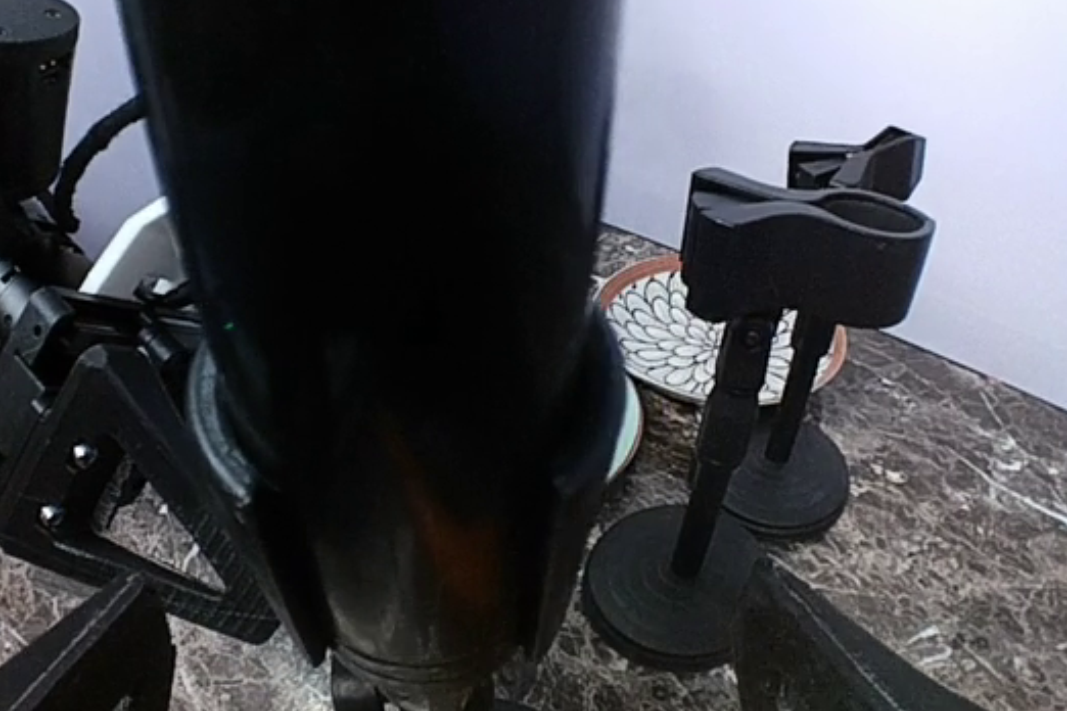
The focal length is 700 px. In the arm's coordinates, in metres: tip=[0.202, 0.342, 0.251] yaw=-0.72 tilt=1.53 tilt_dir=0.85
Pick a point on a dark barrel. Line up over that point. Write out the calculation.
Dark barrel: pixel (389, 180)
Spot straight below the gripper: below the image
Error right in the image ≈ -0.002 m
Error up in the image ≈ -0.014 m, after correcting for the viewing angle (in raw pixels, the point is above the landing spot)
Image right, in the arm's axes = (cos(yaw), sin(yaw)) = (cos(-0.72), sin(-0.72)) = (0.752, -0.659)
Image up, in the arm's axes = (-sin(yaw), cos(yaw)) = (0.659, 0.752)
Move = error right × image right + error up × image up = -0.002 × (0.752, -0.659) + (-0.014) × (0.659, 0.752) = (-0.011, -0.009) m
Target = tip + move = (0.202, 0.342) + (-0.011, -0.009) = (0.191, 0.333) m
Distance to move = √((-0.011)² + (-0.009)²) = 0.014 m
Lined up before moving (within 0.02 m)? 0.014 < 0.02, so yes
